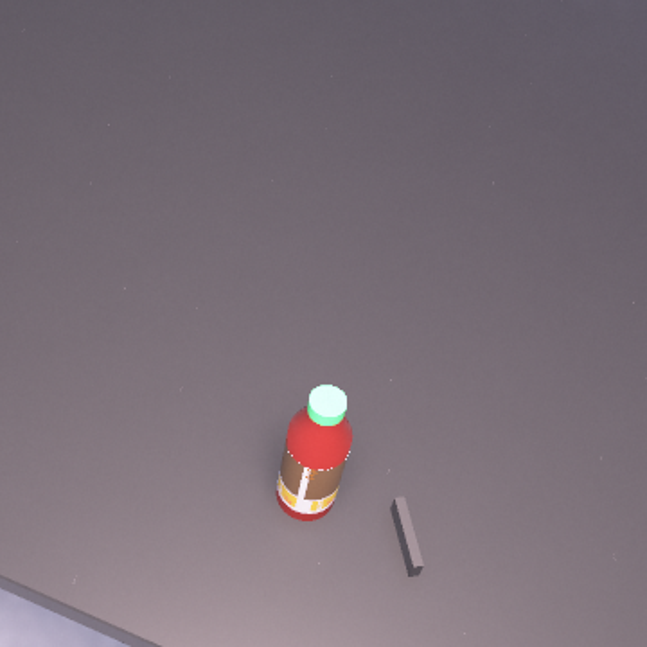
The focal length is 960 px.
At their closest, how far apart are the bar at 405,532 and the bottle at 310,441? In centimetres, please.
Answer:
5.1 cm.
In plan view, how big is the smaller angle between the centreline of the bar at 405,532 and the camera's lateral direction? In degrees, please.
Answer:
78 deg.
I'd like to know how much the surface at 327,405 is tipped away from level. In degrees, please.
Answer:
1 deg.
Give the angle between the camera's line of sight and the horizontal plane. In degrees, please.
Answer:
51 deg.
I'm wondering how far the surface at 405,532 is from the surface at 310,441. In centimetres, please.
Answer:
14.1 cm.
